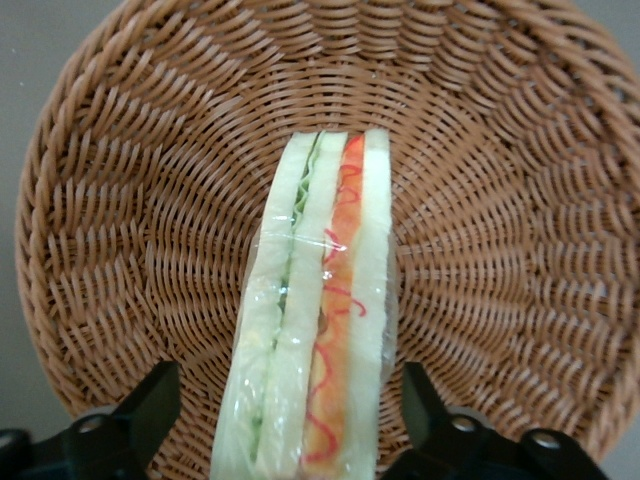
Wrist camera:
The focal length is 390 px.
Q1. How far back from the lens is point (146, 245)?
A1. Approximately 8.7 inches.

Q2. What's the distance from my viewpoint to point (548, 351)?
A2. Approximately 7.8 inches.

Q3. depth of point (62, 35)
A3. Approximately 8.3 inches.

Q4. How far back from the lens is point (450, 442)?
A4. Approximately 3.9 inches.

Q5. Let me know the depth of point (236, 296).
A5. Approximately 8.5 inches.

Q6. Estimate the camera's range to point (273, 384).
A6. Approximately 4.7 inches.

Q7. Point (389, 204) is less than 10 inches from camera, true? (Y/N)
A7. Y.

